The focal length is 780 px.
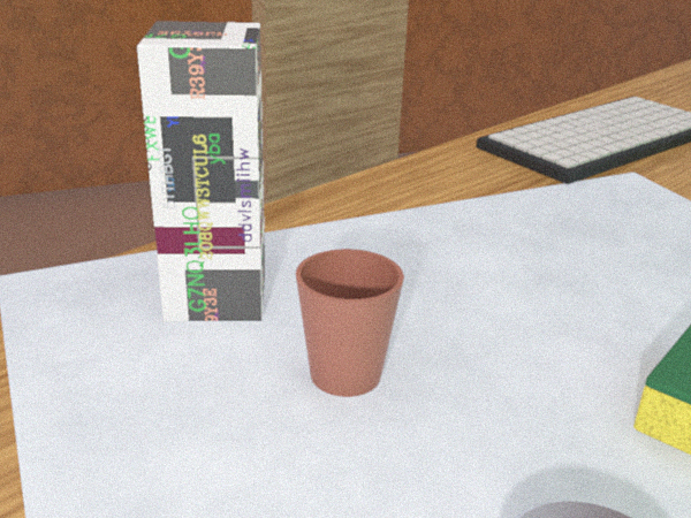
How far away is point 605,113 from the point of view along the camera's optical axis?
97.2cm

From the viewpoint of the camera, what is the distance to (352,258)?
501mm

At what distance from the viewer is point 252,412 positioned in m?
0.47

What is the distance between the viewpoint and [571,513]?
36.2cm

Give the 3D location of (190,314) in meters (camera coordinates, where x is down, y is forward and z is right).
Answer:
(0.040, 0.555, -0.110)

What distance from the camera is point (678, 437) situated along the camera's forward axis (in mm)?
450

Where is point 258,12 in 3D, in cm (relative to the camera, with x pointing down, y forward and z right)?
(-50.7, 161.3, -17.9)

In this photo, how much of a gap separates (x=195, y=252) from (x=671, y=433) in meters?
0.32

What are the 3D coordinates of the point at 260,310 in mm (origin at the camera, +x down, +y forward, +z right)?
(37, 556, -60)

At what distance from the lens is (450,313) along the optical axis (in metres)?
0.58

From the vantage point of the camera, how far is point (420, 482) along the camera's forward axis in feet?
1.39

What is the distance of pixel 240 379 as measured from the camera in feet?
1.64

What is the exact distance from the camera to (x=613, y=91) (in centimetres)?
112.4
